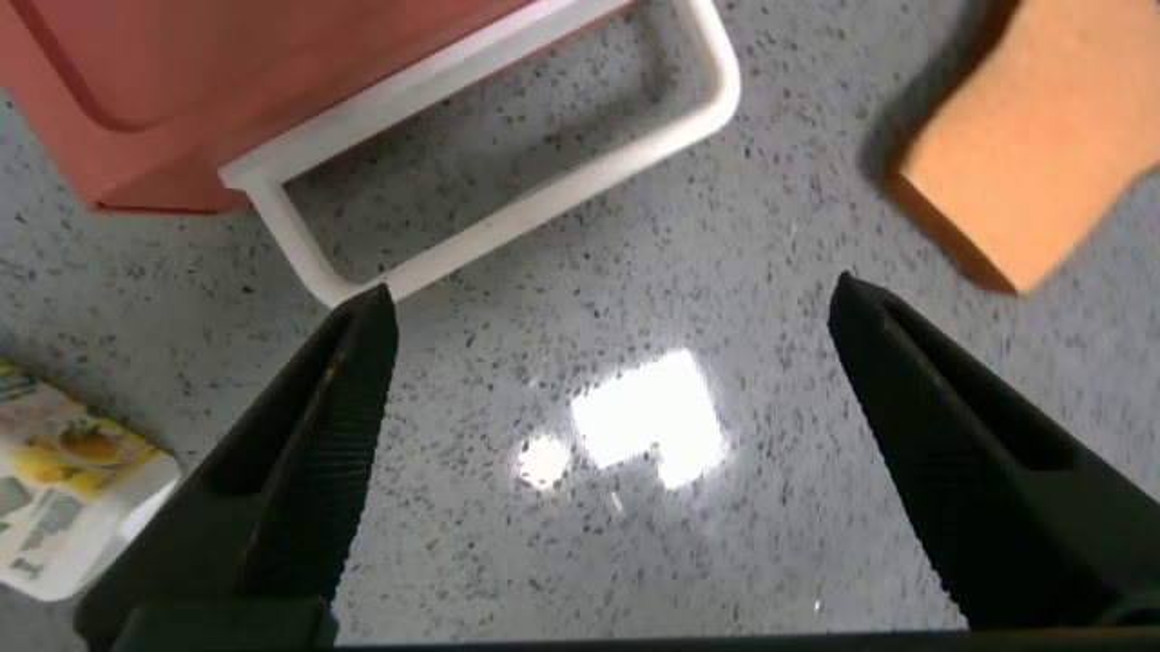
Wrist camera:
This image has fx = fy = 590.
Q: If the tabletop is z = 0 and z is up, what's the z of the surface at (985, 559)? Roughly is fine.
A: The surface at (985, 559) is 16 centimeters above the tabletop.
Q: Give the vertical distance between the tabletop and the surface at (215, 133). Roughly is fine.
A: Measured up from the tabletop, the surface at (215, 133) is at 8 centimeters.
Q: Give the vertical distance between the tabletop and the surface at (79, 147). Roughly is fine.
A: Relative to the tabletop, the height of the surface at (79, 147) is 8 centimeters.
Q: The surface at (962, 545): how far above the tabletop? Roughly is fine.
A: Relative to the tabletop, the height of the surface at (962, 545) is 16 centimeters.
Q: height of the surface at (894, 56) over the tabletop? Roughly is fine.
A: Measured up from the tabletop, the surface at (894, 56) is at 0 centimeters.
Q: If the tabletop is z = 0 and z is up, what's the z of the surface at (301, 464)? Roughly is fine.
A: Relative to the tabletop, the height of the surface at (301, 464) is 15 centimeters.
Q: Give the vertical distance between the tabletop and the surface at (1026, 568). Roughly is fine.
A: Relative to the tabletop, the height of the surface at (1026, 568) is 17 centimeters.
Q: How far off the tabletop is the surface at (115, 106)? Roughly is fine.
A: The surface at (115, 106) is 8 centimeters above the tabletop.
